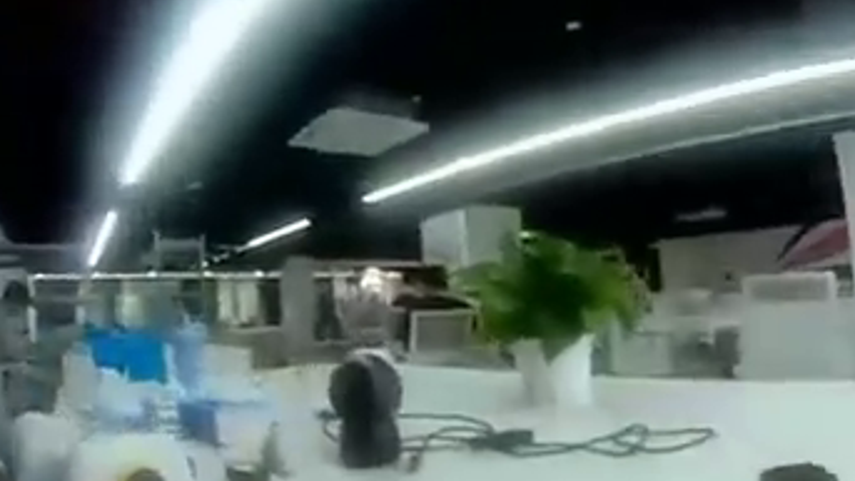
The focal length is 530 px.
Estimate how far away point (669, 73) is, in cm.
331.0
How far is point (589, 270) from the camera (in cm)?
88.7
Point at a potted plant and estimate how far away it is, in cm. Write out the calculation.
Pixel: (552, 292)
Endpoints: (509, 349), (629, 264)
Size in the image = √((629 - 509)² + (349 - 264)²) = 147 px
Physical size ≈ 26.9 cm
Depth = focal length · physical size / size in the image = 530 · 26.9 / 147 = 97.0 cm
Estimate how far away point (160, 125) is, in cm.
349.9
